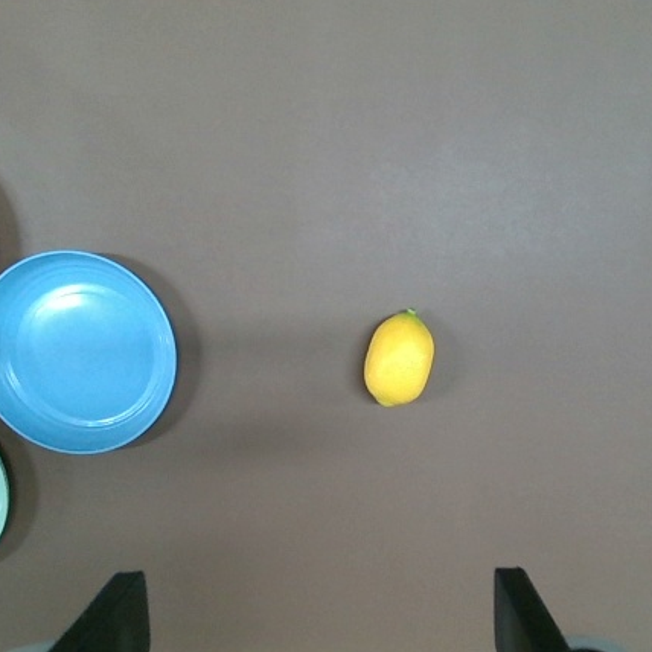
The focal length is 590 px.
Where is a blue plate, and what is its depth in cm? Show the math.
Pixel: (73, 352)
Endpoints: (74, 252), (74, 453)
Size in the image = 453 - 252 = 201 px
Real size ≈ 19.7 cm
Distance = focal length * real size / size in the image = 590 * 19.7 / 201 = 57.8 cm
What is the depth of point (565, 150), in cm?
55.5
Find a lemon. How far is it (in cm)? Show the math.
Pixel: (399, 358)
Endpoints: (387, 407), (411, 310)
Size in the image = sqrt((411 - 387)^2 + (407 - 310)^2) = 100 px
Real size ≈ 9.1 cm
Distance = focal length * real size / size in the image = 590 * 9.1 / 100 = 53.7 cm
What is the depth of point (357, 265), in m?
0.575
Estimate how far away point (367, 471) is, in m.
0.609
